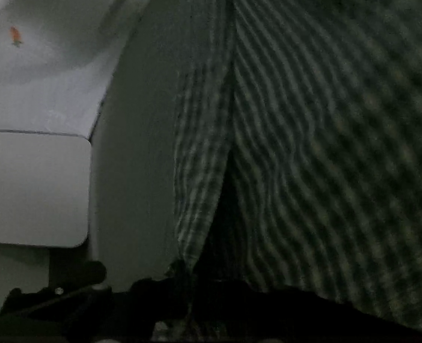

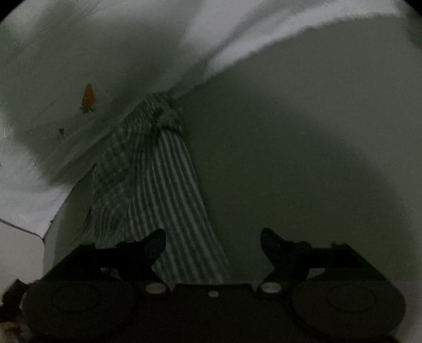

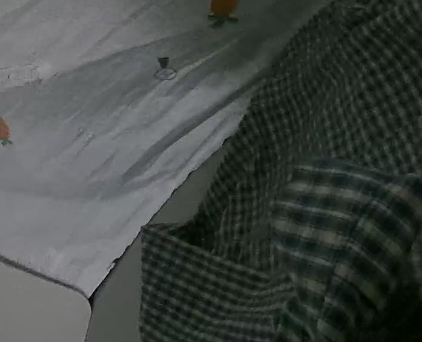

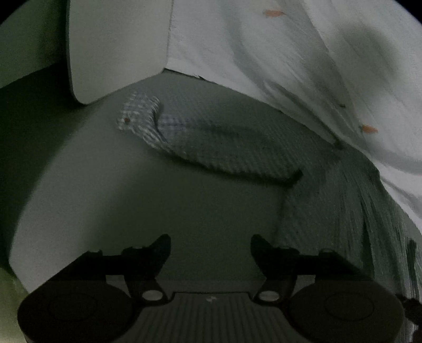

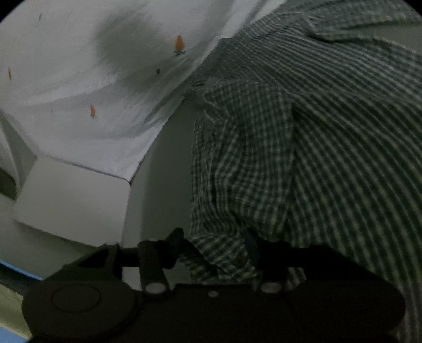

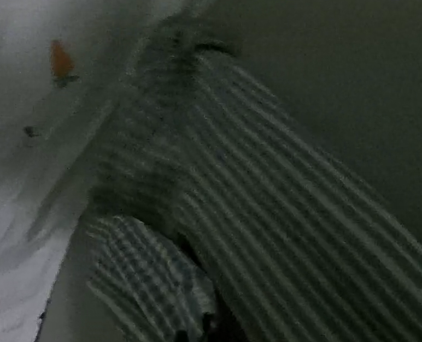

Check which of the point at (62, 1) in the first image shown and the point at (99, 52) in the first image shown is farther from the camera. the point at (99, 52) in the first image shown
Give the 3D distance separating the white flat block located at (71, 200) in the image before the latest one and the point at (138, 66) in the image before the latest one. 65.7 cm
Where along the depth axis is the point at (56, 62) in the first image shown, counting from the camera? 63.5 cm
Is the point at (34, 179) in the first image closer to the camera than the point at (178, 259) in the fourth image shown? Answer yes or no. no
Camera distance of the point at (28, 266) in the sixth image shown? 69.7 cm
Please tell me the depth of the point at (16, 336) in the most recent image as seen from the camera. 79.4 cm
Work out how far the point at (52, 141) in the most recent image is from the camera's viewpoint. 56.3 cm
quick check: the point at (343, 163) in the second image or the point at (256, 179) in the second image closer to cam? the point at (343, 163) in the second image
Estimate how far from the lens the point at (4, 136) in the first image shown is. 64.7 cm
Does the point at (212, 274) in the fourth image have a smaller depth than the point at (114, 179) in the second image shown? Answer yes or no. yes
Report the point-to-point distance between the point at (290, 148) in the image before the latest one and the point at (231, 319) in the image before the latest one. 19.3 cm
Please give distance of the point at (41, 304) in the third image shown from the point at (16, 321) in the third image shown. 6.7 cm
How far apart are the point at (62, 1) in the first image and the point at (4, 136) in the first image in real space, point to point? 42.4 cm
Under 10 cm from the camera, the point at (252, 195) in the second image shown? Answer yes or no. no
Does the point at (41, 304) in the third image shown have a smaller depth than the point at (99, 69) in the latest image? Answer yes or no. no
